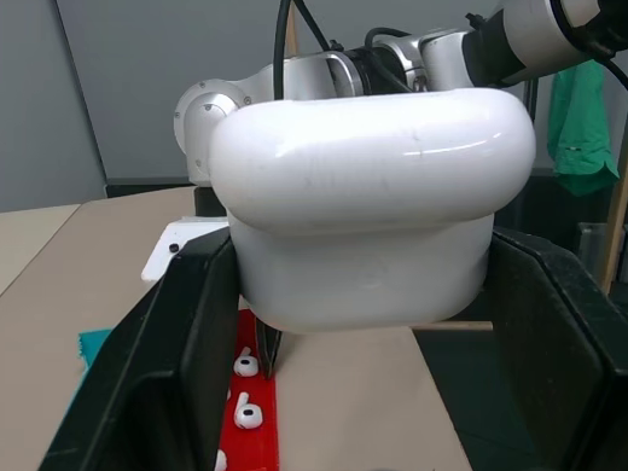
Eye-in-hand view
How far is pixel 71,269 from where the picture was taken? Approx. 18.7 inches
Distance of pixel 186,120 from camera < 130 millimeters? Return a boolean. False
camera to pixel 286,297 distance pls Approx. 3.6 inches
